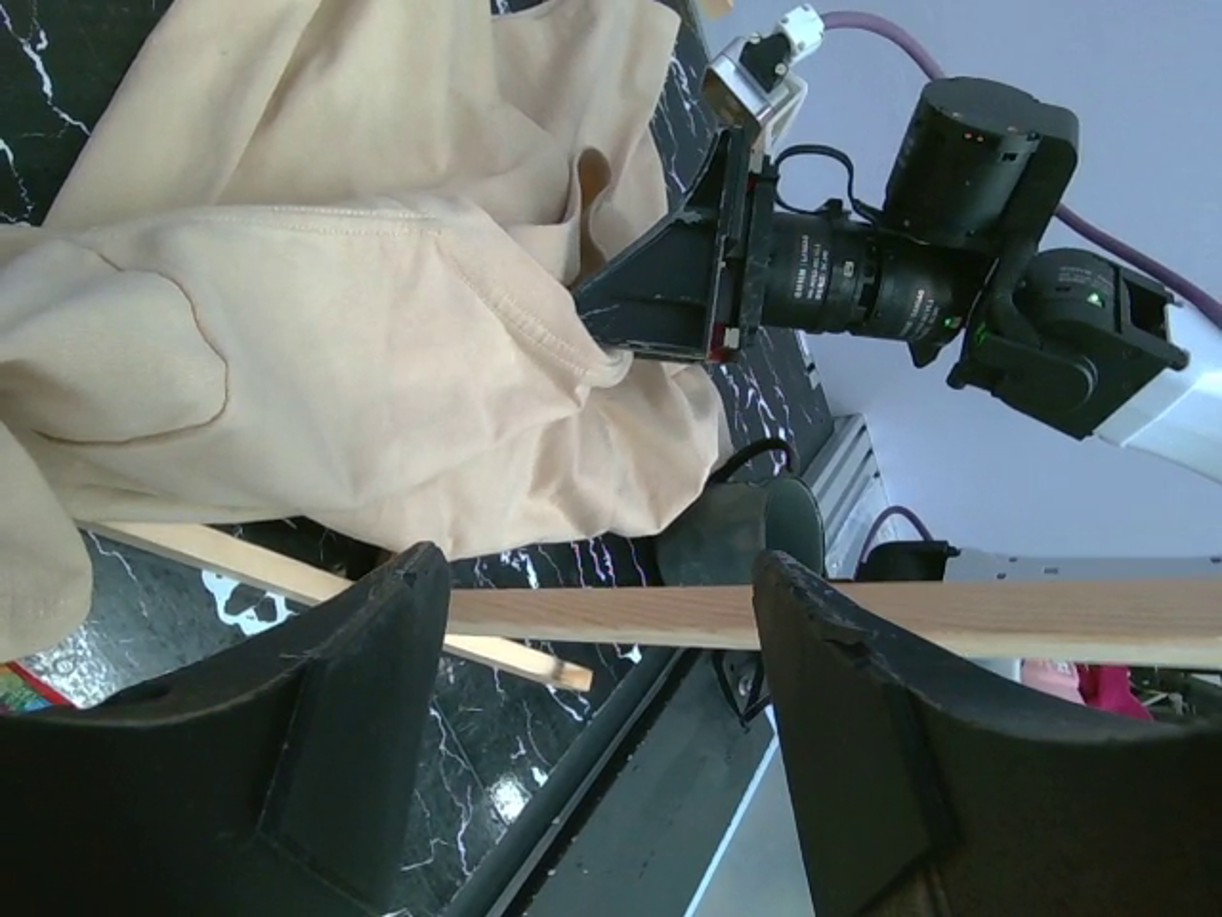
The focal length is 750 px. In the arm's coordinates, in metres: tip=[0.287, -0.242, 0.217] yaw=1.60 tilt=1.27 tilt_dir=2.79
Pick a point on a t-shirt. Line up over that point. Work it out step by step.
T-shirt: pixel (327, 325)
Spot straight below the gripper: (184, 591)
Error right in the picture ≈ 0.008 m
Error up in the picture ≈ 0.091 m
Picture right, in the arm's axes = (cos(yaw), sin(yaw)) = (cos(1.60), sin(1.60)) = (-0.029, 1.000)
Picture up, in the arm's axes = (-sin(yaw), cos(yaw)) = (-1.000, -0.029)
Move = error right × picture right + error up × picture up = 0.008 × (-0.029, 1.000) + 0.091 × (-1.000, -0.029) = (-0.091, 0.005) m
New position = tip + move = (0.287, -0.242) + (-0.091, 0.005) = (0.196, -0.237) m
Distance to move = √((-0.091)² + 0.005²) = 0.091 m
Already lined up (within 0.02 m)? 0.091 ≥ 0.02, so no
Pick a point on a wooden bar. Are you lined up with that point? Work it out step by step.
Wooden bar: pixel (611, 616)
Spot straight below the gripper: (184, 591)
Error right in the picture ≈ 0.067 m
Error up in the picture ≈ -0.008 m
Picture right, in the arm's axes = (cos(yaw), sin(yaw)) = (cos(1.60), sin(1.60)) = (-0.029, 1.000)
Picture up, in the arm's axes = (-sin(yaw), cos(yaw)) = (-1.000, -0.029)
Move = error right × picture right + error up × picture up = 0.067 × (-0.029, 1.000) + (-0.008) × (-1.000, -0.029) = (0.006, 0.067) m
New position = tip + move = (0.287, -0.242) + (0.006, 0.067) = (0.293, -0.175) m
Distance to move = √(0.006² + 0.067²) = 0.067 m
Lined up (within 0.02 m)? 0.067 ≥ 0.02, so no
